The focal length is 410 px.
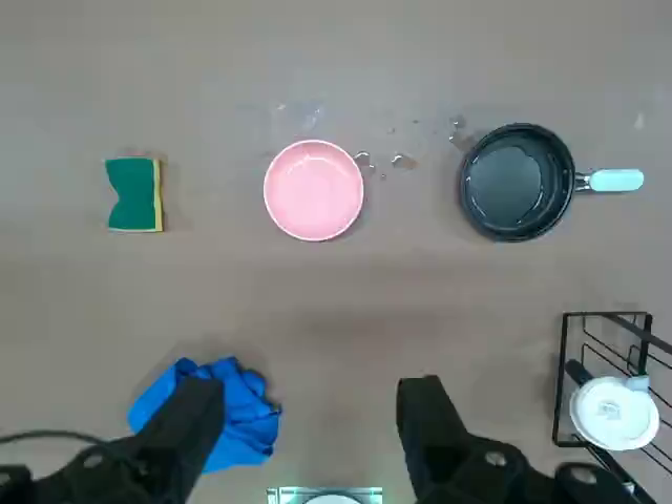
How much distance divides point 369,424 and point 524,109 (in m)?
0.541

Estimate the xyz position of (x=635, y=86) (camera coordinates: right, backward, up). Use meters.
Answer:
(0.418, -0.568, 0.240)

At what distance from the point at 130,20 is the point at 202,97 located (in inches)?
5.49

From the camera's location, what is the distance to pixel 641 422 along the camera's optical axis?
50.5 cm

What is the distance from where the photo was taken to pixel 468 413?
0.663m

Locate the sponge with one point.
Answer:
(134, 194)

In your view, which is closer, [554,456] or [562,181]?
[562,181]

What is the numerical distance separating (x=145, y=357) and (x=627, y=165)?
2.610 feet

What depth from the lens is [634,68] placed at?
0.563 meters

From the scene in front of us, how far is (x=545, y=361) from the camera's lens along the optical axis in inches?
25.37

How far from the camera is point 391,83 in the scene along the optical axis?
0.572m

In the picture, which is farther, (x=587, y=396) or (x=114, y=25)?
(x=114, y=25)

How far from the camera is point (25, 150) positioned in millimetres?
597

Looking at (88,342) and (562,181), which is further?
(88,342)

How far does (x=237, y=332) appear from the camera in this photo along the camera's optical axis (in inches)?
25.35

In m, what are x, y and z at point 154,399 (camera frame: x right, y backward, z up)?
(-0.281, -0.614, -0.218)

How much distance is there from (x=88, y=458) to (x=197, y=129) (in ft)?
1.862

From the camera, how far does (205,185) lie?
23.72 inches
